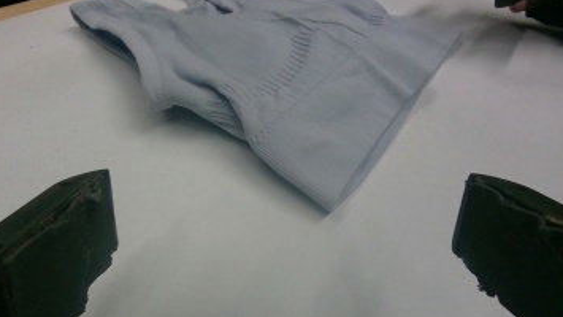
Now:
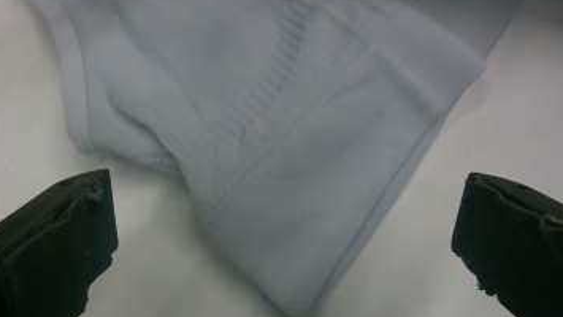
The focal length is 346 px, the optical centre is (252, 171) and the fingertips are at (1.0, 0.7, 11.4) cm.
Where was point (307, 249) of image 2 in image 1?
[328, 164]
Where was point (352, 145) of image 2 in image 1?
[351, 110]
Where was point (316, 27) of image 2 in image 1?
[318, 39]
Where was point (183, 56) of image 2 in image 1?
[225, 52]
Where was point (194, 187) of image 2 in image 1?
[245, 119]
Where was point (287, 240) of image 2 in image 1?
[314, 158]
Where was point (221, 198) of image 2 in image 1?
[266, 125]
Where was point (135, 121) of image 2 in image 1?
[198, 82]
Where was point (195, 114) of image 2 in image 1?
[239, 82]
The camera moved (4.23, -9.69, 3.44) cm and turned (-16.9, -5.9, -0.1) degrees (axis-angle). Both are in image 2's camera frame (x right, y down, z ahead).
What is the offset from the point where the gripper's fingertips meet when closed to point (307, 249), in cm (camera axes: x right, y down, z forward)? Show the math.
In image 1: (328, 164)
Lens distortion: small
Corrected for the turn = (328, 164) rotated by (16.9, 5.9, 0.1) degrees = (372, 56)
Parallax in y = 56 - 249 = -193 px
Pixels from centre = 56 - 171 = -115 px
Depth = (focal length × move down - pixels from centre × move ahead) / parallax = (346 × (-9.69) - (-115) × 3.44) / (-193) = (-3352.74 - (-395.6)) / (-193) = -2957.14 / (-193) = 15.3 cm
Right of the camera = (x - centre x) × depth / focal length = (307 - 252) × 15.3 / 346 = 2.4 cm
Down from the camera = (y - centre y) × depth / focal length = (249 - 171) × 15.3 / 346 = 3.4 cm
Offset = (right, down, depth) - fingertips = (2.4, 3.4, 15.3) - (1.0, 0.7, 11.4) = (1.4, 2.7, 3.9) cm
Between the fingers? no
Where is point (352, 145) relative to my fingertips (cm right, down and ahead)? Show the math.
In image 1: (351, 110)
Lens distortion: small
Corrected for the turn = (351, 110) rotated by (16.9, 5.9, 0.1) degrees = (404, -9)
Parallax in y = -9 - 145 = -154 px
Pixels from centre = -9 - 171 = -180 px
Depth = (focal length × move down - pixels from centre × move ahead) / parallax = (346 × (-9.69) - (-180) × 3.44) / (-154) = (-3352.74 - (-619.2)) / (-154) = -2733.54 / (-154) = 17.8 cm
Right of the camera = (x - centre x) × depth / focal length = (352 - 252) × 17.8 / 346 = 5.1 cm
Down from the camera = (y - centre y) × depth / focal length = (145 - 171) × 17.8 / 346 = -1.3 cm
Offset = (right, down, depth) - fingertips = (5.1, -1.3, 17.8) - (1.0, 0.7, 11.4) = (4.1, -2.0, 6.4) cm
Between the fingers? no
